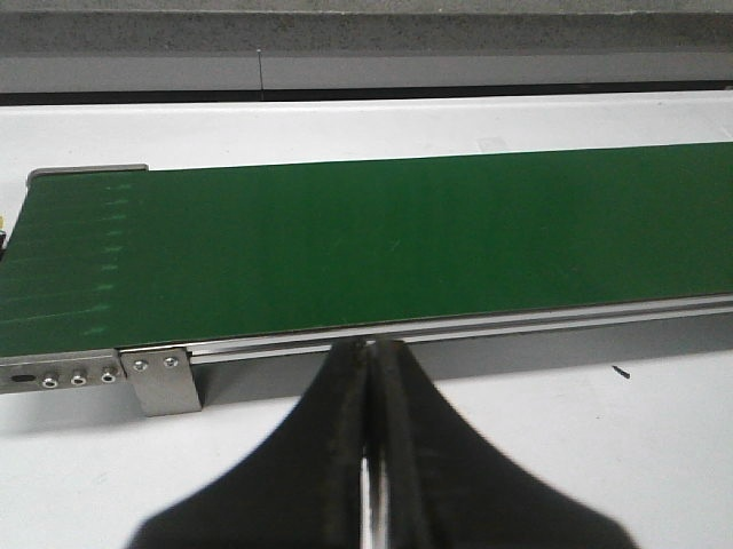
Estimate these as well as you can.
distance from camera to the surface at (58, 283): 33.4 cm.
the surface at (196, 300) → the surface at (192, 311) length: 0.9 cm.
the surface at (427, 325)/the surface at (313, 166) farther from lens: The surface at (313, 166).
